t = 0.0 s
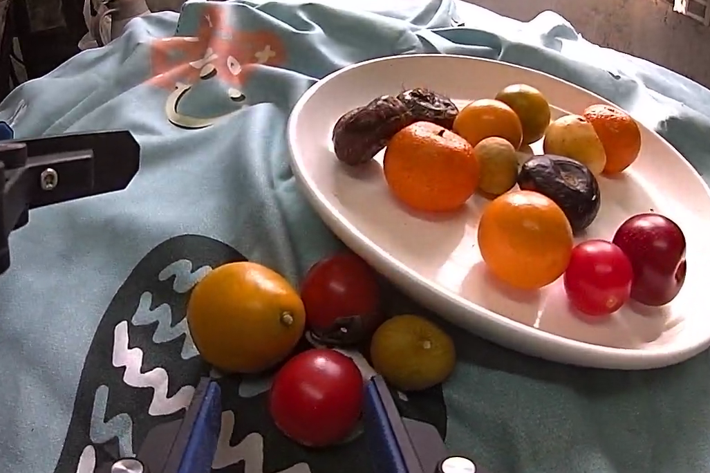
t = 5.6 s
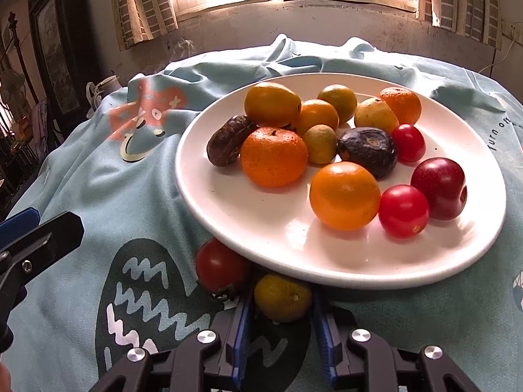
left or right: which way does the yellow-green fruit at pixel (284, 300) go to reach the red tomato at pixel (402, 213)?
right
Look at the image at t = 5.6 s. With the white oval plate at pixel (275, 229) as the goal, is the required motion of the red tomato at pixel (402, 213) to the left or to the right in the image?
left
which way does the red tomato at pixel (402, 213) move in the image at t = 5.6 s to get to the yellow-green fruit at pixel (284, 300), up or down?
down
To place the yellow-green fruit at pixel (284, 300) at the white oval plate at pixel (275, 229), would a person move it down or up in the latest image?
up
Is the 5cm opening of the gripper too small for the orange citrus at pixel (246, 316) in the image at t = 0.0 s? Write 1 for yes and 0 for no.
0
